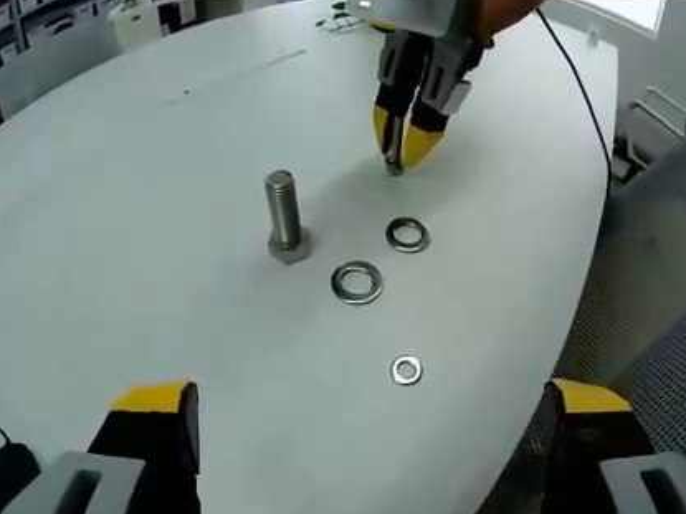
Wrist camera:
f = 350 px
Looking at this photo, what's the depth of the spot at [134, 377]? Roughly is fine. Tell me briefly.
=> 19 centimetres from the camera.
how far the spot at [134, 377] from the spot at [610, 33]
Roughly is fine. Answer in a sentence.
=> The distance is about 277 centimetres.
distance from camera to the spot at [371, 286]? Roughly is fine. Tell me briefly.
=> Estimated at 24 centimetres.
Tell me how far it is between the spot at [371, 286] and the spot at [528, 404]. Roughly is fine. Tell me briefly.
=> Around 13 centimetres.
